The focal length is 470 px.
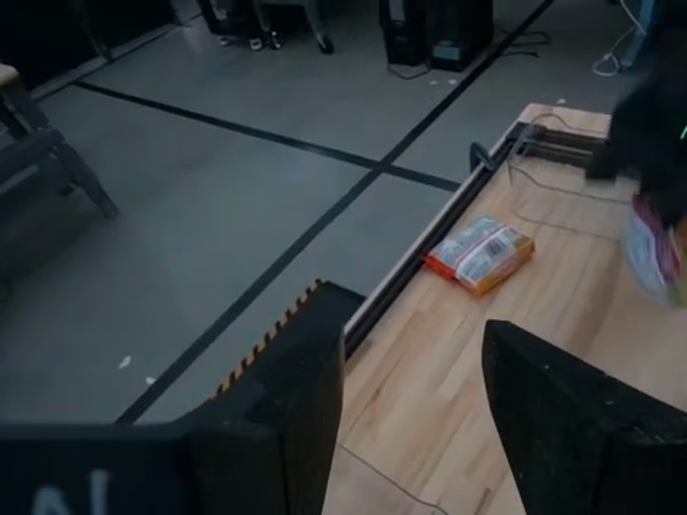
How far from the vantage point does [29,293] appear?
7.606ft

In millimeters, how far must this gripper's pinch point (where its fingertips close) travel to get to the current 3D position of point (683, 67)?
371

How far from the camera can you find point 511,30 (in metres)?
3.19

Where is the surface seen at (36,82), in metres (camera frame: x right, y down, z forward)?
(-2.494, -1.430, 3.953)

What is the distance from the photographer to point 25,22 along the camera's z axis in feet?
12.35

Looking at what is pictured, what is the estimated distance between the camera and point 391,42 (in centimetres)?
311.0

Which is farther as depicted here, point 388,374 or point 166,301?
point 166,301

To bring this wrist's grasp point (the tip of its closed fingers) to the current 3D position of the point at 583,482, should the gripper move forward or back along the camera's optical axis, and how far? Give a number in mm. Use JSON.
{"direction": "back", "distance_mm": 45}

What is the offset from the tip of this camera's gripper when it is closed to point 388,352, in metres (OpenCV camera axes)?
(0.045, 0.112, 0.531)

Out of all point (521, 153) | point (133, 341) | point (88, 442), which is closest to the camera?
point (88, 442)

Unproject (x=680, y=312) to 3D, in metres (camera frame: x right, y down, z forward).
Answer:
(0.445, 0.073, 0.575)

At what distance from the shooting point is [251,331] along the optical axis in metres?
1.85

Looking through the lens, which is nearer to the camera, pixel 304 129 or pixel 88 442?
pixel 88 442

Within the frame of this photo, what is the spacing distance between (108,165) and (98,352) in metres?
1.56

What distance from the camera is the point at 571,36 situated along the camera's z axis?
2.94m

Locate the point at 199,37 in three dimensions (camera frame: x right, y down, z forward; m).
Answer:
(-1.323, -2.035, 4.392)

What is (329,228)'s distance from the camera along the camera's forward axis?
2168mm

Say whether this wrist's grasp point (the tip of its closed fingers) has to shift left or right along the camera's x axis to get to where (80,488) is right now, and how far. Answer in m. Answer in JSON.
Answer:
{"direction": "left", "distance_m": 0.038}

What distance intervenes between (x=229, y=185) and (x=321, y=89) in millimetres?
1043

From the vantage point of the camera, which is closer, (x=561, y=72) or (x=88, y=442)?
(x=88, y=442)

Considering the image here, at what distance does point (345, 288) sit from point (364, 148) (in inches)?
39.52

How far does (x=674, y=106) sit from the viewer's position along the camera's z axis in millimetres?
342

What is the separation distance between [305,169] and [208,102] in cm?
131.0

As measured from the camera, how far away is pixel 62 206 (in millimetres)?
2810

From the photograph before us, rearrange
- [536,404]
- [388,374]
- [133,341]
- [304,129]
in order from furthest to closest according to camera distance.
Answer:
[304,129] → [133,341] → [388,374] → [536,404]

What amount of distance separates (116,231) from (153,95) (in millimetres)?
1651

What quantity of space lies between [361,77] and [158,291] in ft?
6.44
